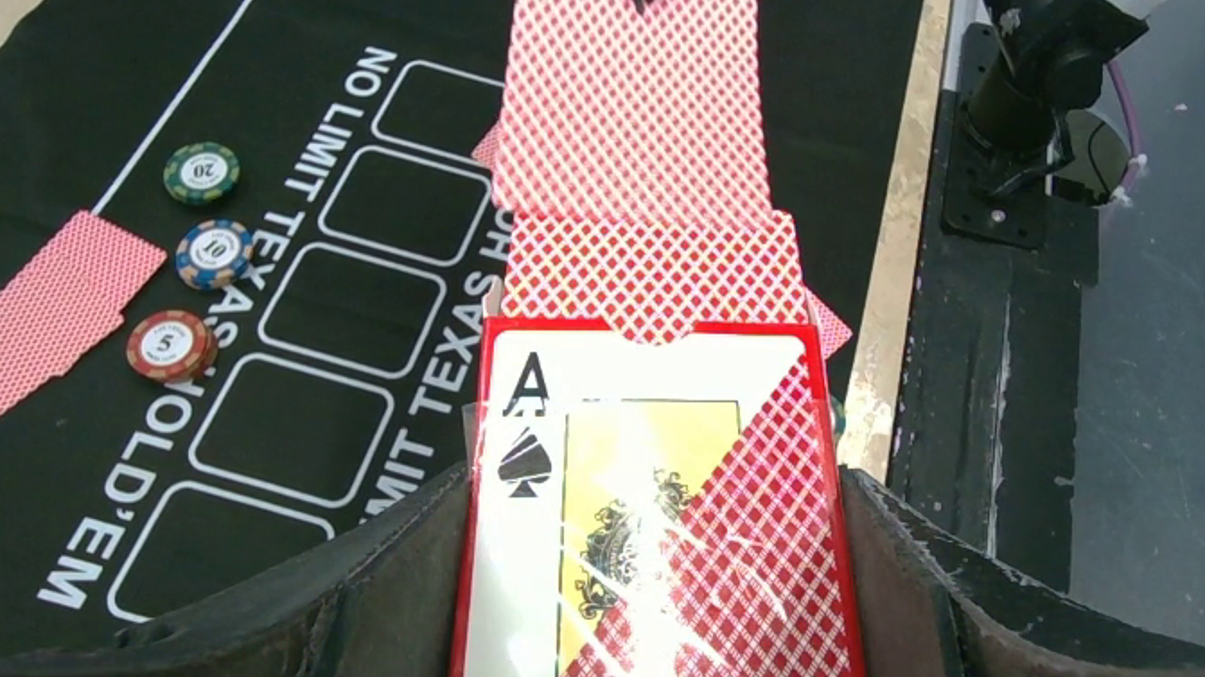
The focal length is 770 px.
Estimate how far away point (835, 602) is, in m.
0.122
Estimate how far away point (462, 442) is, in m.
0.437
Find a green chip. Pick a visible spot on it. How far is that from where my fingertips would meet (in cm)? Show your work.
Where the fingertips would meet: pixel (661, 482), depth ≈ 14.8 cm
Green chip: pixel (202, 173), depth ≈ 46.8 cm
Ahead = object depth − fingertip depth = 46.8 − 14.8 = 32.0 cm
Right of the fingertips ≈ -29.9 cm
Down from the fingertips ≈ -13.6 cm
Straight-line distance = √(ahead² + right² + down²) = √(32.0² + (-29.9)² + (-13.6)²) = 45.9 cm
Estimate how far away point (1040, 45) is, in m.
0.450
